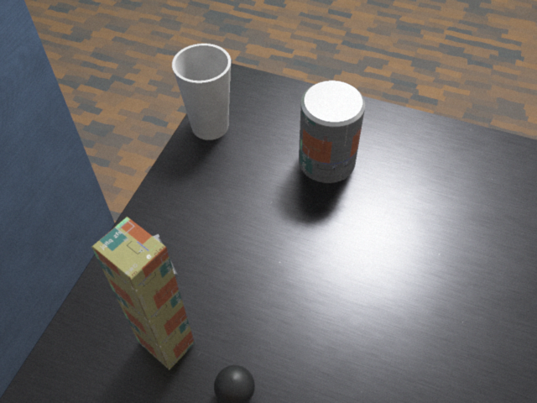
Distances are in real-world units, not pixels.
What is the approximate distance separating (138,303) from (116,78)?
1857 mm

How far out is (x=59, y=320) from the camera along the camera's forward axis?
2.057 ft

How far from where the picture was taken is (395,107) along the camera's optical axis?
0.812m

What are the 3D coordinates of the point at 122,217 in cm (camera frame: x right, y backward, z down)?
(-17.9, -70.6, 2.0)

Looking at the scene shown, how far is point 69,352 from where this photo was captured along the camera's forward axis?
23.83 inches

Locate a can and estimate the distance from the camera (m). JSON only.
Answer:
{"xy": [330, 131], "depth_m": 0.653}

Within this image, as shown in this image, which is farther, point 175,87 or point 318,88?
point 175,87

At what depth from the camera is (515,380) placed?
1.906ft

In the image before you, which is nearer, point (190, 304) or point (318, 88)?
point (190, 304)

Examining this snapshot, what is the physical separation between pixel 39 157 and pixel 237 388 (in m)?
0.747

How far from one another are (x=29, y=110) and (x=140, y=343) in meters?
0.616

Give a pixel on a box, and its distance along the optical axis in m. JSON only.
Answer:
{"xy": [146, 290], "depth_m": 0.465}

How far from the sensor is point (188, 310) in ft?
2.073

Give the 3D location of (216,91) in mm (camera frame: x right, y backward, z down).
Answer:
(-63, -704, -134)

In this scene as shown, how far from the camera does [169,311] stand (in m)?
0.520

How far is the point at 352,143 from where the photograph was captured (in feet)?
2.237

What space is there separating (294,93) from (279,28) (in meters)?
1.619

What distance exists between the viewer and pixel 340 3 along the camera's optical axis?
8.019 ft

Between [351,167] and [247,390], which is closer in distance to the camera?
[247,390]
